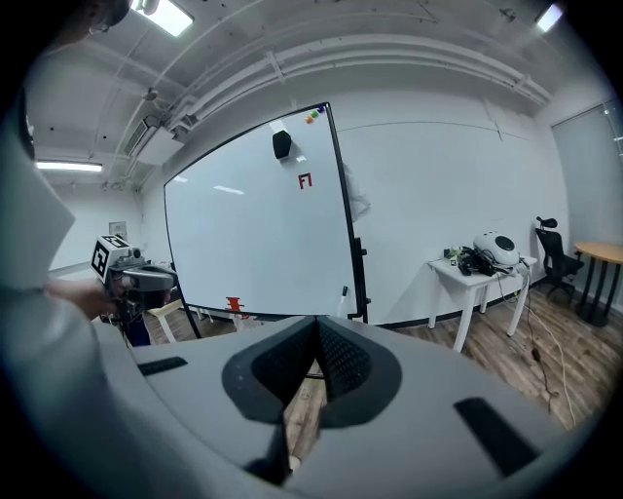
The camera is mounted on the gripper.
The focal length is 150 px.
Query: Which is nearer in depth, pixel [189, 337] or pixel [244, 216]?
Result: Pixel [244, 216] is closer.
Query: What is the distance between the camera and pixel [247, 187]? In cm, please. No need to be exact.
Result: It's roughly 61cm from the lens.
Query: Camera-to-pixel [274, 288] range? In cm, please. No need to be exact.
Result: Roughly 65cm from the viewpoint.
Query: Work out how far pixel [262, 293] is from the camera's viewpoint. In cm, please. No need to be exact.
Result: Pixel [262, 293] sits about 67cm away.
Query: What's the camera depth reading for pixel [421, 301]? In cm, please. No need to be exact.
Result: I'd estimate 134cm.
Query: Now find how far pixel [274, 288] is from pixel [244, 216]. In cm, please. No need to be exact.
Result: They're about 36cm apart.
